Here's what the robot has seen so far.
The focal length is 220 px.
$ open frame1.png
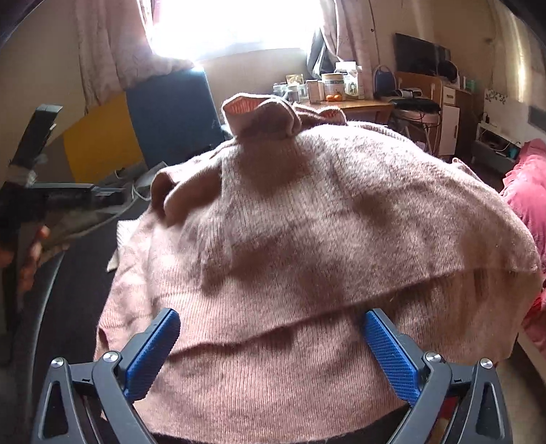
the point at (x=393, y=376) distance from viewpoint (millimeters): 66
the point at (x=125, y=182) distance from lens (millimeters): 765
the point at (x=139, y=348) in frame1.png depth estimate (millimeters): 67
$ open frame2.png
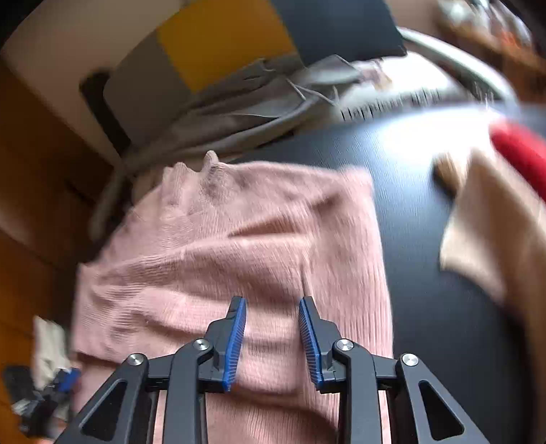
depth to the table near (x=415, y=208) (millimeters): 161
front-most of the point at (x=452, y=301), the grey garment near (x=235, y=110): point at (x=452, y=301)
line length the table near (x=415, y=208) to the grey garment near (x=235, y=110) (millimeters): 534
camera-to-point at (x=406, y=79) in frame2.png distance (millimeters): 385
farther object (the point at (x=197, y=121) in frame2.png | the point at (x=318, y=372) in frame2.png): point at (x=197, y=121) in frame2.png
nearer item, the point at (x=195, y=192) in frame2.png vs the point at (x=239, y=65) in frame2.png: point at (x=195, y=192) in frame2.png
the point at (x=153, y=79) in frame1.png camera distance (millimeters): 809
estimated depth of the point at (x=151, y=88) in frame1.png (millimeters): 819
